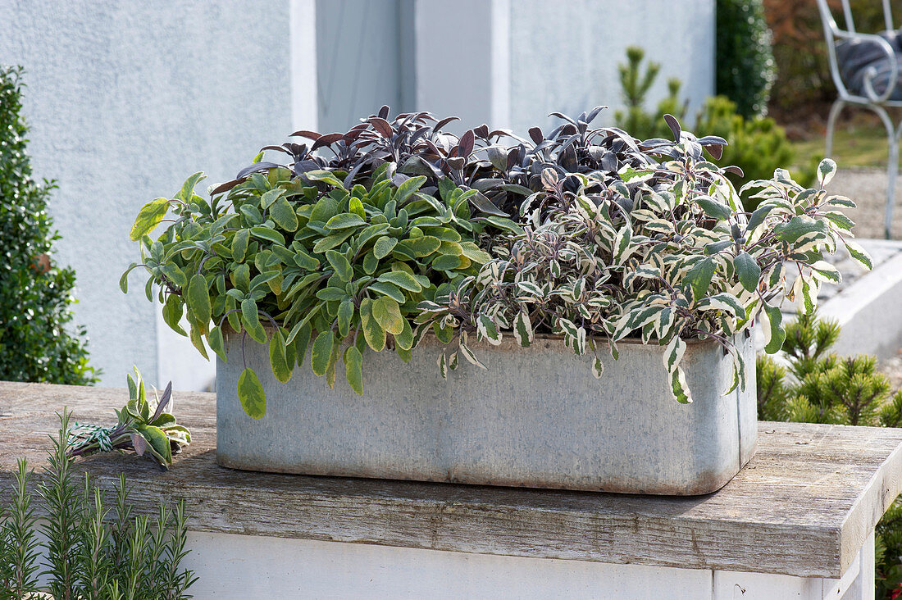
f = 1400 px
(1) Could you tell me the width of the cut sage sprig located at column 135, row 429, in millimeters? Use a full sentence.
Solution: The real-world width of the cut sage sprig located at column 135, row 429 is close to 90 mm.
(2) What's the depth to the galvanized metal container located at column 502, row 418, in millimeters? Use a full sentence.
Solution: The range from the camera to the galvanized metal container located at column 502, row 418 is 1412 mm.
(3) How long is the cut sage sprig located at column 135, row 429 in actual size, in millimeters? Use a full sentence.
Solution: The length of the cut sage sprig located at column 135, row 429 is about 133 mm.
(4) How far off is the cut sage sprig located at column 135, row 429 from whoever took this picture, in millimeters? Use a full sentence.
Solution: The cut sage sprig located at column 135, row 429 sits 1560 mm from the camera.
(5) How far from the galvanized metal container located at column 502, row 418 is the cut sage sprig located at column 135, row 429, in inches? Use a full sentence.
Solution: The vector from the cut sage sprig located at column 135, row 429 to the galvanized metal container located at column 502, row 418 has a length of 16.9 in.
